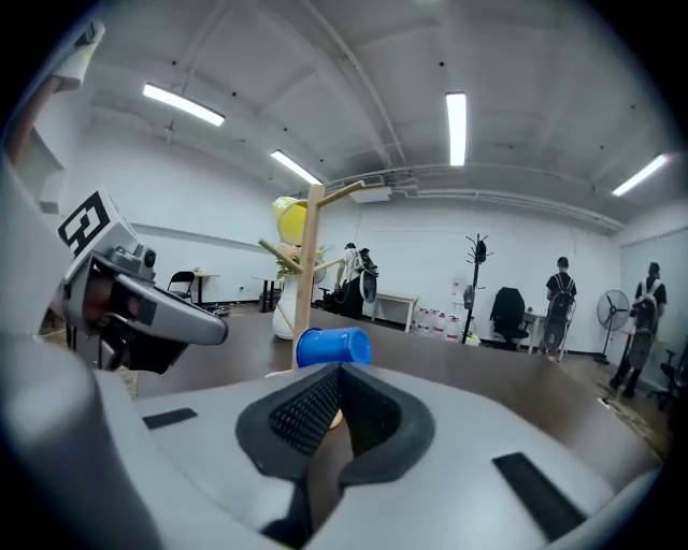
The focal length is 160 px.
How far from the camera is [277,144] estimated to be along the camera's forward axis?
2.363 metres

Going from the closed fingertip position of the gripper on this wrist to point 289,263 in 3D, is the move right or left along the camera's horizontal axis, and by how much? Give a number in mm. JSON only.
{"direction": "left", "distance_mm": 61}

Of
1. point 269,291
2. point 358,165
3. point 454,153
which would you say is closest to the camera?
point 454,153

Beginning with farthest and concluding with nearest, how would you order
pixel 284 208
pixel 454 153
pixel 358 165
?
pixel 358 165 > pixel 454 153 > pixel 284 208

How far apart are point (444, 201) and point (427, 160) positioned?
0.904 meters

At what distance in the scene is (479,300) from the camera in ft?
7.916

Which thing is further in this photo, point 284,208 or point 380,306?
point 380,306

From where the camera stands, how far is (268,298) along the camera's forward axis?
3.709 meters

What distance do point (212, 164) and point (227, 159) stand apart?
1.071 feet

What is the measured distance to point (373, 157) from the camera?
2728mm

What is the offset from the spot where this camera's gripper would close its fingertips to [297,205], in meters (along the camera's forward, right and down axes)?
(0.107, -0.060, -0.162)

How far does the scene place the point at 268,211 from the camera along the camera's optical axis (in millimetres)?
3598

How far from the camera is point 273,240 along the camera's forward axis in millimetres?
3890

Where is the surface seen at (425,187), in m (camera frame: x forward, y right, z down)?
(2.880, 1.683, -1.966)

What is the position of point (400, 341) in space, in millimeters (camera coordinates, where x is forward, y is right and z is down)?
(555, 206, 215)

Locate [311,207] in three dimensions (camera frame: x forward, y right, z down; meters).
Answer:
(0.204, -0.044, -0.100)

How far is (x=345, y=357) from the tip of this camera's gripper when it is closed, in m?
0.057

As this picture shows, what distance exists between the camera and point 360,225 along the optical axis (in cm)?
385.8

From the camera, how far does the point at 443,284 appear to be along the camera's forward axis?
281.6 cm

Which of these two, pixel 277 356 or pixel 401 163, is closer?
pixel 277 356

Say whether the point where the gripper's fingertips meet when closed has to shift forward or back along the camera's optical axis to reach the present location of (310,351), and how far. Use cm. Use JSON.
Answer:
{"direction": "forward", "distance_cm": 7.2}

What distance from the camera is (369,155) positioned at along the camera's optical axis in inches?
105.80

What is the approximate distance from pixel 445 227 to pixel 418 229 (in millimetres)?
547

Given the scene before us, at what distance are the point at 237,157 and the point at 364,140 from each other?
2.472 metres

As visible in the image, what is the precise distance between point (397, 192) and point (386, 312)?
2761mm

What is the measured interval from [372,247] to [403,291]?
1.227 m

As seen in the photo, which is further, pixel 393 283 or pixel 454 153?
pixel 393 283
